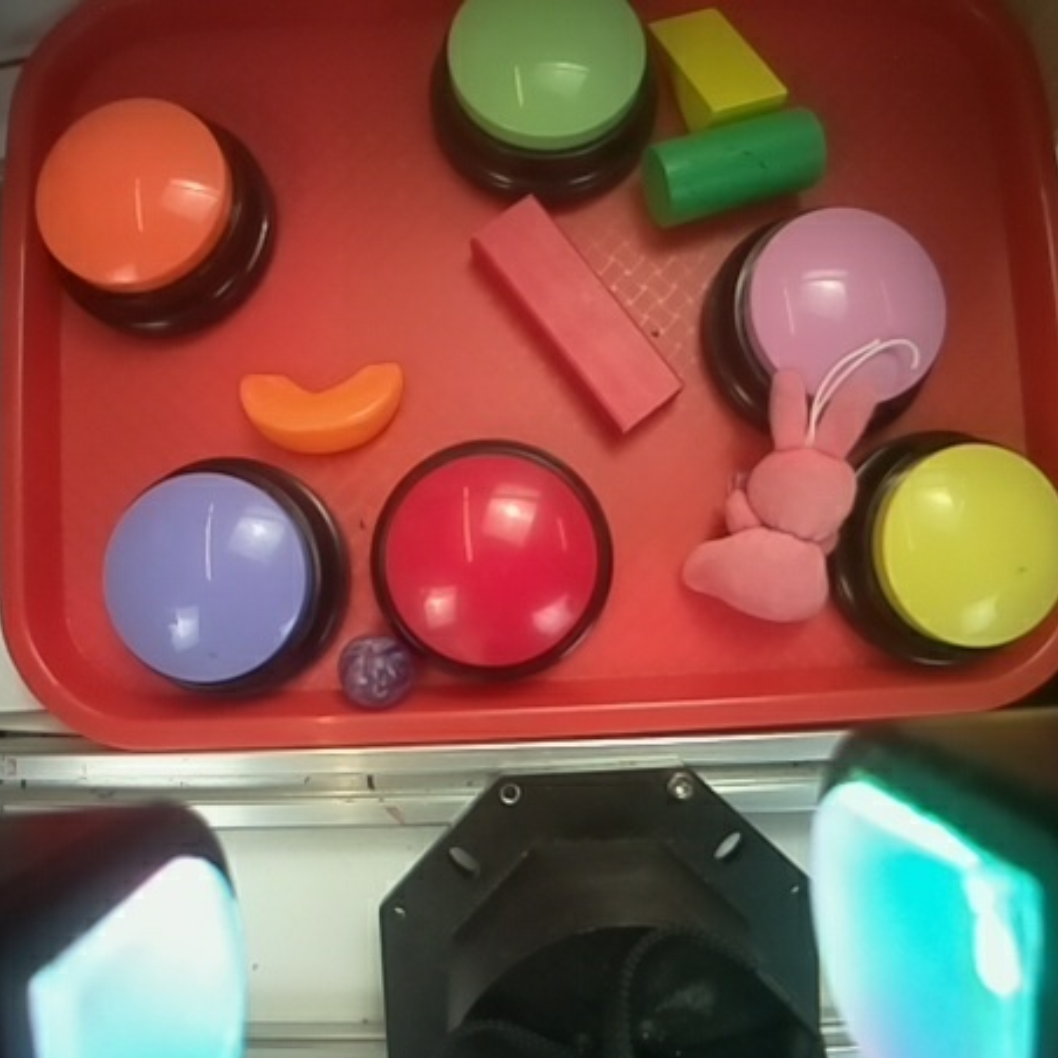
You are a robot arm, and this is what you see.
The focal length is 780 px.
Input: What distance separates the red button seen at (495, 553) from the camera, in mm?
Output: 259 millimetres
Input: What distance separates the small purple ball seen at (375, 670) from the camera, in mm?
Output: 276 millimetres
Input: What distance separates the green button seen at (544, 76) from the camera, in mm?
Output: 266 millimetres
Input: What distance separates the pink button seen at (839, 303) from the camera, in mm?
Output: 257 millimetres
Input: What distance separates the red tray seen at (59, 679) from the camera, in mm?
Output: 280 millimetres
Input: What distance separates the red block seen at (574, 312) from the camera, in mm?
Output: 276 millimetres
